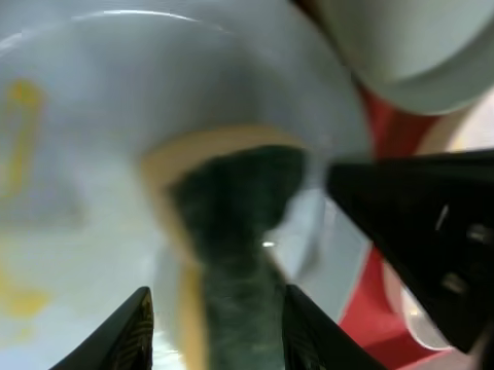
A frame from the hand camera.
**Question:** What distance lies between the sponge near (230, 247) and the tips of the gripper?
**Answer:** 2 cm.

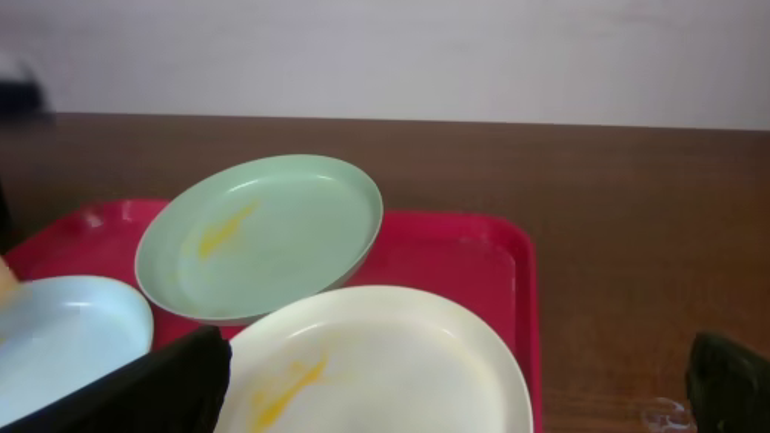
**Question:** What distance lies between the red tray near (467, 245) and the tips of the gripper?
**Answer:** 31 cm.

